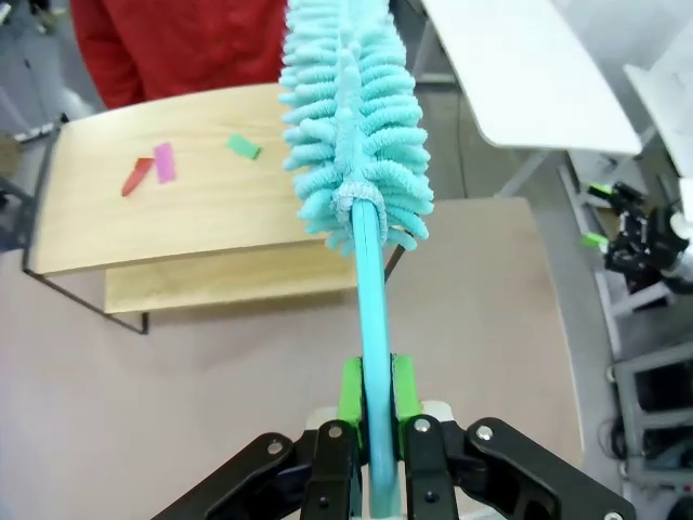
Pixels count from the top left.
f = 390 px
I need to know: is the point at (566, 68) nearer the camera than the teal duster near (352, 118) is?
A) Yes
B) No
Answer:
B
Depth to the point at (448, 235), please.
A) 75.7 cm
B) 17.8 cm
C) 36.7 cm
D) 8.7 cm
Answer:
A
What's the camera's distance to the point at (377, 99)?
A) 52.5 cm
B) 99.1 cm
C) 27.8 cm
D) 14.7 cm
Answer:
D
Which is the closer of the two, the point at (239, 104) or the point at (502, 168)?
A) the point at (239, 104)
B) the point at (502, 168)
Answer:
A
